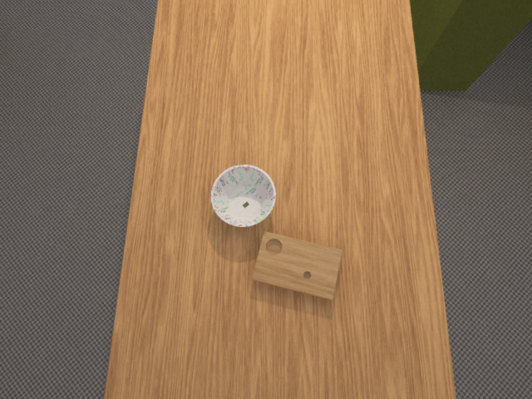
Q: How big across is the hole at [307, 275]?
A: 1.6 centimetres
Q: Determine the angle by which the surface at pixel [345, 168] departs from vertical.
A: 90°
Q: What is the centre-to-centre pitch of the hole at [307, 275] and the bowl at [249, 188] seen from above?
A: 20.7 centimetres
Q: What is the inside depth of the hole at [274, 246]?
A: 1.0 centimetres
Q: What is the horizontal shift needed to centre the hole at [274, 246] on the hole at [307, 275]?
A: 8.7 centimetres
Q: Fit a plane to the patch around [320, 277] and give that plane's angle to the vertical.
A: 90°
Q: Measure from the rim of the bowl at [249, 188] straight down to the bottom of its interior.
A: 5.0 centimetres
